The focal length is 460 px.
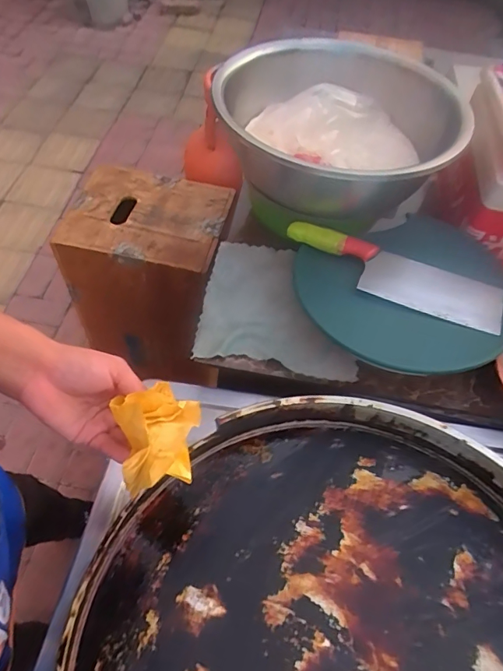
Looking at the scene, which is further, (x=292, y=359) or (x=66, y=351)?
(x=292, y=359)

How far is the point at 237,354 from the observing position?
641mm

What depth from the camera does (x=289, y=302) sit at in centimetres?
69.2

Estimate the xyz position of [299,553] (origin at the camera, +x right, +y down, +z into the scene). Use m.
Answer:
(0.053, 0.242, 0.499)

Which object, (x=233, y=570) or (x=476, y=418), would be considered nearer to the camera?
(x=233, y=570)

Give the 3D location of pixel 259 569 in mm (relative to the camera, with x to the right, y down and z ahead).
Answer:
(9, 254, 487)

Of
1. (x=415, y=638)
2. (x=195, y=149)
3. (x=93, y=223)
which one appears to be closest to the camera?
(x=415, y=638)

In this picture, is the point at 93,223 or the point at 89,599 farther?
the point at 93,223

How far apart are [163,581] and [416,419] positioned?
339mm

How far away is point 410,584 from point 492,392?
0.306 m

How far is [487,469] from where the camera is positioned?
0.528 m

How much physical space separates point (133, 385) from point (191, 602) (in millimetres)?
252

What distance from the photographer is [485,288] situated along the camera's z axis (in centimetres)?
65.3

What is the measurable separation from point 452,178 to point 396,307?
0.366 m

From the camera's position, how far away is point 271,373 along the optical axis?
64.7cm

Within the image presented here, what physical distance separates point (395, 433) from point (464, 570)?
0.543ft

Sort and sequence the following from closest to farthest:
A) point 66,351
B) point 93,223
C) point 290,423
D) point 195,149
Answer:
point 66,351
point 290,423
point 93,223
point 195,149

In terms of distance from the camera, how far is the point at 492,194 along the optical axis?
682 mm

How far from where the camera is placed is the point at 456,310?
0.612 metres

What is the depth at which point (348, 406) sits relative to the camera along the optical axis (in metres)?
0.562

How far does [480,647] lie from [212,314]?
0.501 metres

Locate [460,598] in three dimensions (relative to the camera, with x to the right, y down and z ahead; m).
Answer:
(0.220, 0.277, 0.477)

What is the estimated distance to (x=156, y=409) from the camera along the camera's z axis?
1.216 ft
